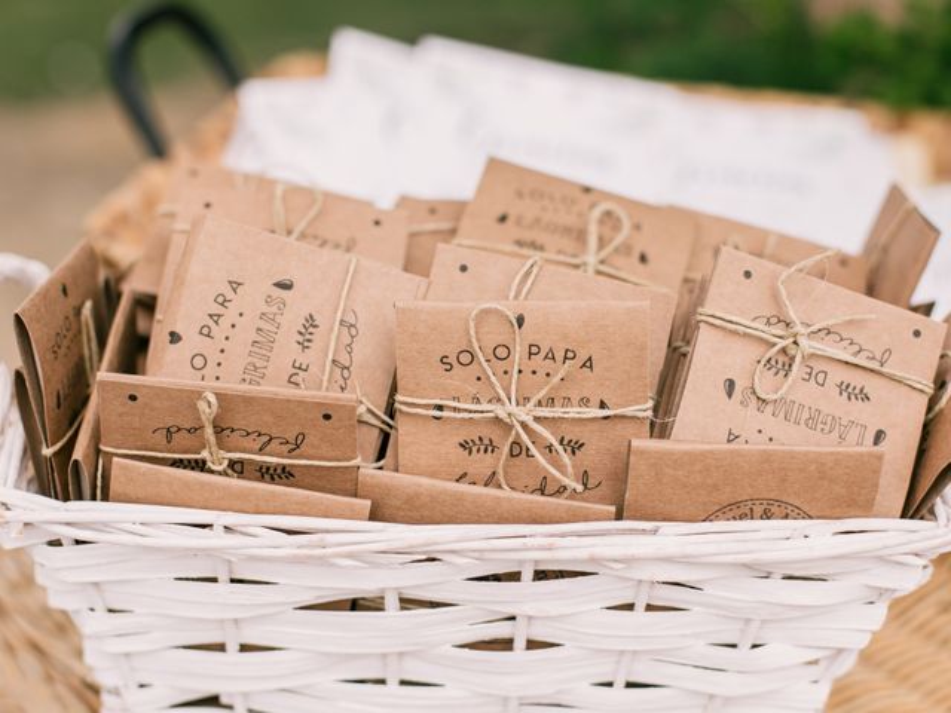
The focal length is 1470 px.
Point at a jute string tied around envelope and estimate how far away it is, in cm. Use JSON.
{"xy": [222, 456], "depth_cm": 41.8}
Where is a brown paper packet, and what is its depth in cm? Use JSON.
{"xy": [272, 217], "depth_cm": 48.6}
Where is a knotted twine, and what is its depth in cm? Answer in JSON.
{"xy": [516, 410], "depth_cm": 42.4}
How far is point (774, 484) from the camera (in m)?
0.42
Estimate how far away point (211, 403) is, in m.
0.41
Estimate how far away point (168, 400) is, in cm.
41.2
